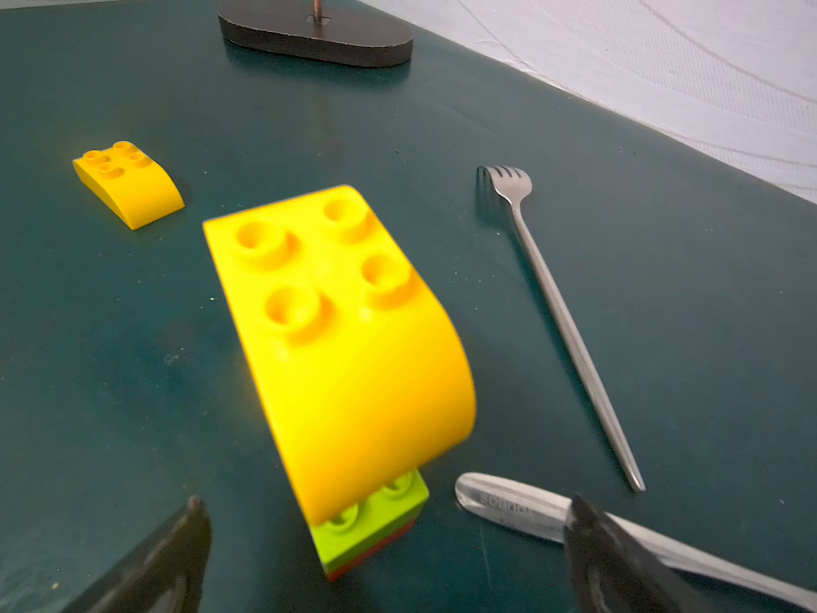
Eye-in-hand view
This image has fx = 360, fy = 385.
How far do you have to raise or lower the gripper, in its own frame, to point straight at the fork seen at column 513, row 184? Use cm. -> up: 5
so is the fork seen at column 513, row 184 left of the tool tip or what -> no
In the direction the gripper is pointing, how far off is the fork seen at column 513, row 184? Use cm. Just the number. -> 20
